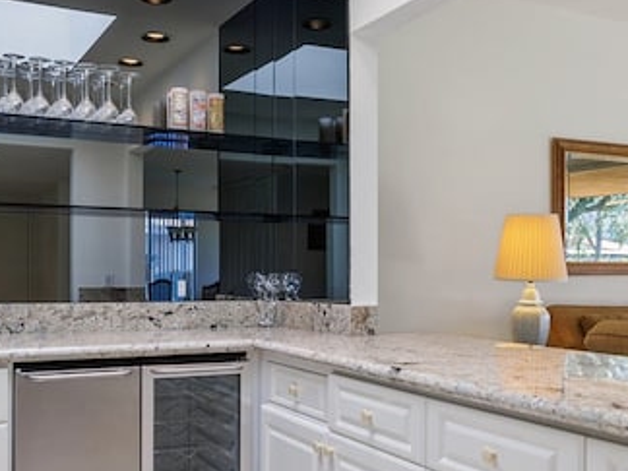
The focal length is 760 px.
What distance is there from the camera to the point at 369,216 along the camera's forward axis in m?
2.93

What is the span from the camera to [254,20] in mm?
3583

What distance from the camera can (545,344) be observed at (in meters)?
3.83

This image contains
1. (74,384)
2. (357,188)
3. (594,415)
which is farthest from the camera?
(357,188)

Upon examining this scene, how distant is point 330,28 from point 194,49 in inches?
33.3

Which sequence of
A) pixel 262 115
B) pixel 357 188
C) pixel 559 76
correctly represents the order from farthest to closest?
1. pixel 559 76
2. pixel 262 115
3. pixel 357 188

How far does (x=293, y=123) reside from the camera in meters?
3.30

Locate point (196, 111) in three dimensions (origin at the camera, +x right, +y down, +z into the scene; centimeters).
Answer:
(-51, -54, 334)

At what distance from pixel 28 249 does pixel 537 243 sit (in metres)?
2.28

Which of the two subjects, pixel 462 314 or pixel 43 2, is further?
pixel 462 314

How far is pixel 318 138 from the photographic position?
315cm

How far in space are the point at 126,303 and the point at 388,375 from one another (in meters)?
1.60

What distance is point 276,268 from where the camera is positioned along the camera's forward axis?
3.41 metres

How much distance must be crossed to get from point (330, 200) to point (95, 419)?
1.27 meters

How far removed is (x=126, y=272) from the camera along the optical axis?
322 centimetres

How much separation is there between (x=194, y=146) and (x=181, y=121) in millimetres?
122

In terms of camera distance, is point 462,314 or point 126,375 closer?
point 126,375

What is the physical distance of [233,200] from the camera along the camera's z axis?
348cm

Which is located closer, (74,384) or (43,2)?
(74,384)

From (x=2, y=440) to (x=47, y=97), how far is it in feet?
4.73

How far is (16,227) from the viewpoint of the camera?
3043 millimetres

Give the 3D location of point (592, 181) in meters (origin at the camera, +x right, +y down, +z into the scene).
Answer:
(1.70, -0.33, 4.65)

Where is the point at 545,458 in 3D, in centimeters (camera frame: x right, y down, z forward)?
(45, 43, 143)
